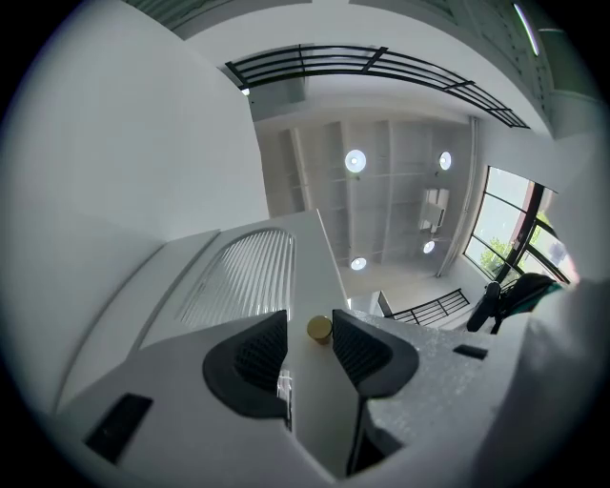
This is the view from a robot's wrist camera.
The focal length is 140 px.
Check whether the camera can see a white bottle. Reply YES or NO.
NO
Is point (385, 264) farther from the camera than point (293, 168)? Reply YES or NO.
YES
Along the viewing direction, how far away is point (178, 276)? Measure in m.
0.22
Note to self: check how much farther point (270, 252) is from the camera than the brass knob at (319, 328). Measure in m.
0.15
